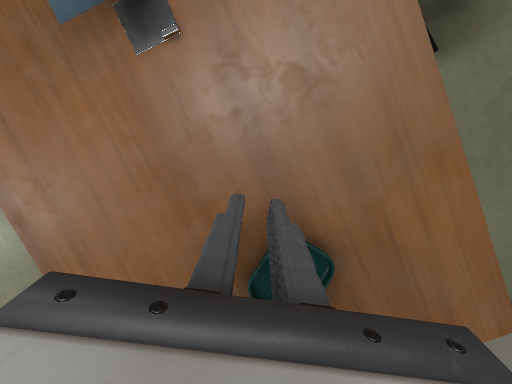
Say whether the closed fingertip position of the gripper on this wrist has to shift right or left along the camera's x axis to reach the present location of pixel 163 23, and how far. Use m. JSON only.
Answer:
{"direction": "left", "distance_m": 0.100}

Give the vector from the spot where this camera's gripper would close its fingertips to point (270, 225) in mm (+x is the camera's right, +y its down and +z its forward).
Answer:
(10, 9, -29)

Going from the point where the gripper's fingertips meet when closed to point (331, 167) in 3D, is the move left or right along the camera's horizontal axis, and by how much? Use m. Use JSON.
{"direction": "right", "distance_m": 0.089}

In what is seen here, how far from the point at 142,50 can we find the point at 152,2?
50mm

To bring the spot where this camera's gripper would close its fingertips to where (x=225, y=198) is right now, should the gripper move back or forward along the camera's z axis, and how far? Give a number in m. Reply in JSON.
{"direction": "forward", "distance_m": 0.098}

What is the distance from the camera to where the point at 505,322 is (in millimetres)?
327

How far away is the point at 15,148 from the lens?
0.301 meters

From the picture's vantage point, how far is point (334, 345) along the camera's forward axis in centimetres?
6.4

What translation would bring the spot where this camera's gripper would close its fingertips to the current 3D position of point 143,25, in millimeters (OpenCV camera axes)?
(-122, -196, 65)

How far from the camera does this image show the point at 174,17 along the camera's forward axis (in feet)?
0.890

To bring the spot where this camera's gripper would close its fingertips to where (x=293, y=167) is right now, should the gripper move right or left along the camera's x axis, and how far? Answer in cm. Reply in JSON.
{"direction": "right", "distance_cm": 4.5}

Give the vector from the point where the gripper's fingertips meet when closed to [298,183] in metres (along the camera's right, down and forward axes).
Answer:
(0.051, -0.025, 0.093)

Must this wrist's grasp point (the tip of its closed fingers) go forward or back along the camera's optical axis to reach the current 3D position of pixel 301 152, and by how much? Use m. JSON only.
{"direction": "forward", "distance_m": 0.087}

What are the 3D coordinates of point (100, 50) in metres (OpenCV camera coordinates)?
(-0.173, -0.158, 0.280)

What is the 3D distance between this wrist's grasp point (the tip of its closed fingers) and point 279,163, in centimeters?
10.6

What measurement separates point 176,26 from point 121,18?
0.063 m

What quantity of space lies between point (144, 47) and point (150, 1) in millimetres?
46

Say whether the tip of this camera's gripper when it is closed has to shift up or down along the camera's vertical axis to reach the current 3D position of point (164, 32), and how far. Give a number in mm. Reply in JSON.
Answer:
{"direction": "up", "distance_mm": 184}

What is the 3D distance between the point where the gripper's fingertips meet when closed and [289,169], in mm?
108

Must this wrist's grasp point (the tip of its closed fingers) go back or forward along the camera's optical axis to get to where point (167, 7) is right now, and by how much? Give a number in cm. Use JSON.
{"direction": "forward", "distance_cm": 6.2}
